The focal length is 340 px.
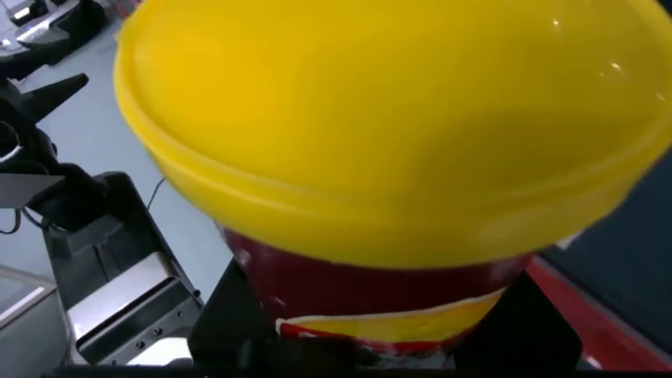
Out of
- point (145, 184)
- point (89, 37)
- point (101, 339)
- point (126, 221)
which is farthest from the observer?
point (89, 37)

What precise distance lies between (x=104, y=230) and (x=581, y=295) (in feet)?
2.058

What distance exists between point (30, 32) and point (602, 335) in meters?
3.191

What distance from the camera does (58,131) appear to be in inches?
79.08

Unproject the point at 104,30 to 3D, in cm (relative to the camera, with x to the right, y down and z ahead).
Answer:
(-164.2, -115.2, 247.5)

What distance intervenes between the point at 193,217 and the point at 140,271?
110.7 centimetres

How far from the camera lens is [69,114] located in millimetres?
2059

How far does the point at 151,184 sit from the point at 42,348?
80.2 cm

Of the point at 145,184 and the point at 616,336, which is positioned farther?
the point at 145,184

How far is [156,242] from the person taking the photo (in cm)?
54.9

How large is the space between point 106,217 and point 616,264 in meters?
0.662

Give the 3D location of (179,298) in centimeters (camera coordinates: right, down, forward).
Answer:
(-21.9, 15.5, 49.3)

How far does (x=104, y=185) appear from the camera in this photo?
0.589 m

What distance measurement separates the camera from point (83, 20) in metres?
2.412

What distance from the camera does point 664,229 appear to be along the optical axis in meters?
0.237

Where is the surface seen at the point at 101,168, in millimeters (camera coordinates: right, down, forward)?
(-1203, -115, 1792)

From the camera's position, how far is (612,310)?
22.0 centimetres

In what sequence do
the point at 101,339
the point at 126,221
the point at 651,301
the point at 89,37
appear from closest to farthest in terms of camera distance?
the point at 651,301
the point at 101,339
the point at 126,221
the point at 89,37

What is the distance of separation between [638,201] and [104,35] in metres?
3.086

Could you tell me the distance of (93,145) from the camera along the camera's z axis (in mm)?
1879

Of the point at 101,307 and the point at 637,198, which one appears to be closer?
the point at 637,198

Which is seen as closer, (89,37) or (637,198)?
(637,198)

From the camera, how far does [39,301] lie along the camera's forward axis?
1.570m
